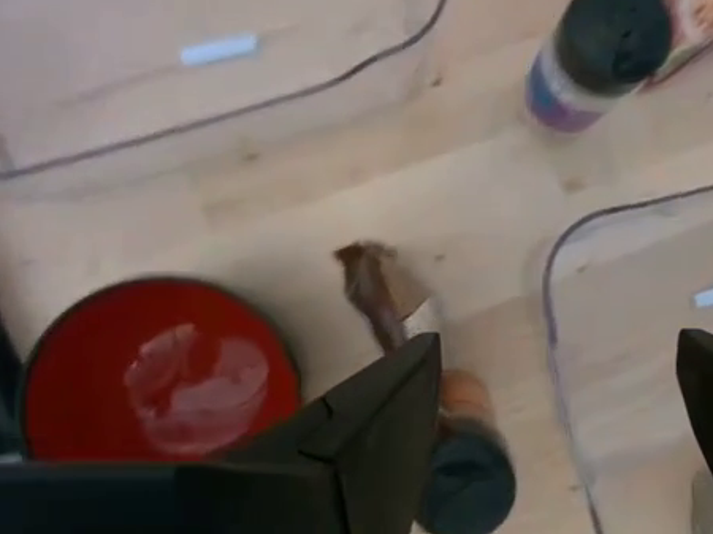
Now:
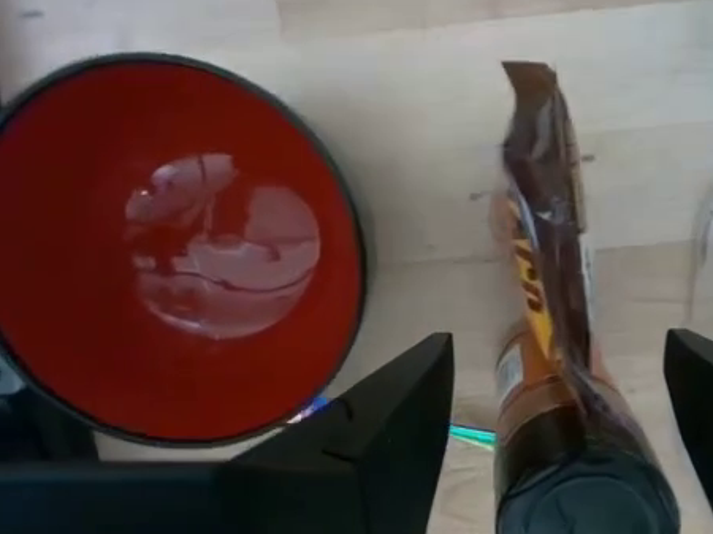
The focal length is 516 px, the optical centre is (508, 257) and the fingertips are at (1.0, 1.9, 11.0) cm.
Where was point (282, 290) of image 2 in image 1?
[246, 403]
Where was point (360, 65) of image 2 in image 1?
[271, 236]
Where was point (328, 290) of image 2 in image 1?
[277, 396]
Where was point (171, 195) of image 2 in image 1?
[153, 362]
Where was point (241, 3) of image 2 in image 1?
[179, 215]
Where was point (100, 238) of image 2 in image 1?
[110, 404]
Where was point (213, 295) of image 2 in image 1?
[198, 421]
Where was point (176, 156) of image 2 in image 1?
[153, 334]
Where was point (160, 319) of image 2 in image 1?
[164, 450]
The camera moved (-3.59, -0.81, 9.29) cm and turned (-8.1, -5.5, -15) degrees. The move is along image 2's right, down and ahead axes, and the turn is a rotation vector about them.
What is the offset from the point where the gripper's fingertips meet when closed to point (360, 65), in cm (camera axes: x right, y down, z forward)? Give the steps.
In image 1: (271, 236)
Lens distortion: small
With the camera's turn undone = (271, 236) rotated by (8.1, 5.5, 15) degrees = (346, 111)
Shift in y = 111 - 65 = 46 px
Pixels from centre = 111 - 257 = -146 px
Depth = (focal length * move down - pixels from centre * move ahead) / shift = (516 * (-0.81) - (-146) * 9.29) / 46 = (-417.96 - (-1356.34)) / 46 = 938.38 / 46 = 20.4 cm
Right of the camera = (x - centre x) * depth / focal length = (360 - 508) * 20.4 / 516 = -5.9 cm
Down from the camera = (y - centre y) * depth / focal length = (65 - 257) * 20.4 / 516 = -7.6 cm
Offset = (right, down, depth) - fingertips = (-5.9, -7.6, 20.4) - (1.0, 1.9, 11.0) = (-6.9, -9.5, 9.4) cm
Between the fingers? no
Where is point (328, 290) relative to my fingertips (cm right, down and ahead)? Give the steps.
In image 1: (277, 396)
Lens distortion: small
With the camera's turn undone = (277, 396) rotated by (8.1, 5.5, 15) degrees = (321, 263)
Shift in y = 263 - 290 = -27 px
Pixels from centre = 263 - 257 = 6 px
Depth = (focal length * move down - pixels from centre * move ahead) / shift = (516 * (-0.81) - 6 * 9.29) / (-27) = (-417.96 - 55.74) / (-27) = -473.7 / (-27) = 17.5 cm
Right of the camera = (x - centre x) * depth / focal length = (328 - 508) * 17.5 / 516 = -6.1 cm
Down from the camera = (y - centre y) * depth / focal length = (290 - 257) * 17.5 / 516 = 1.1 cm
Offset = (right, down, depth) - fingertips = (-6.1, 1.1, 17.5) - (1.0, 1.9, 11.0) = (-7.1, -0.8, 6.5) cm
Between the fingers? no
